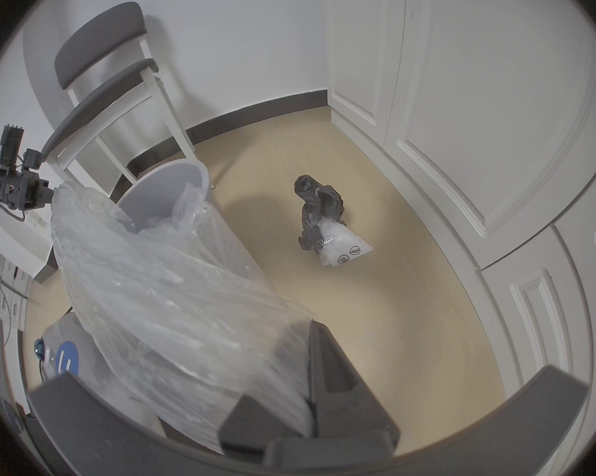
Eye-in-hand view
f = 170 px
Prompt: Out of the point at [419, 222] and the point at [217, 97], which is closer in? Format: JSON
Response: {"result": "point at [419, 222]"}

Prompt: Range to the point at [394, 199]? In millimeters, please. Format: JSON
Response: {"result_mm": 451}

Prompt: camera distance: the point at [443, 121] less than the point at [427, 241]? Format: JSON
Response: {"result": true}

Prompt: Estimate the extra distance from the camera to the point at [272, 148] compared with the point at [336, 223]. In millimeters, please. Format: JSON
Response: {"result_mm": 303}

